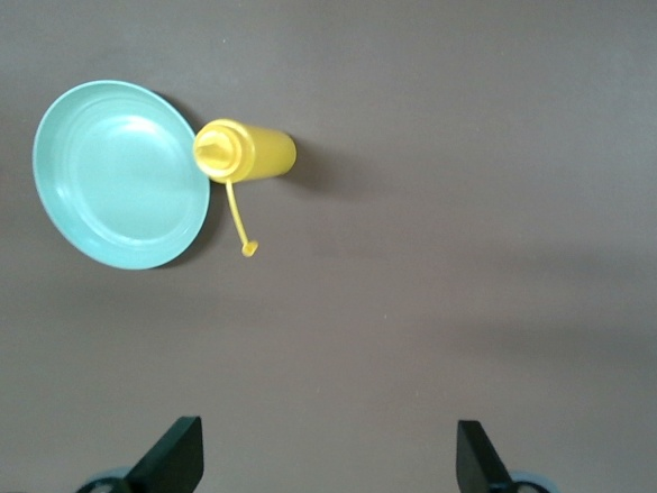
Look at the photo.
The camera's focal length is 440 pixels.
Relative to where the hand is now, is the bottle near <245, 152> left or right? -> Left.
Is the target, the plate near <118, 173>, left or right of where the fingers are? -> Left.
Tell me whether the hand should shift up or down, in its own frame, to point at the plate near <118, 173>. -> Up.
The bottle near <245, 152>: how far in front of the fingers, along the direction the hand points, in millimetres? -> 182 mm.
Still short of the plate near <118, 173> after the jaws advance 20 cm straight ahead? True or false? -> True.
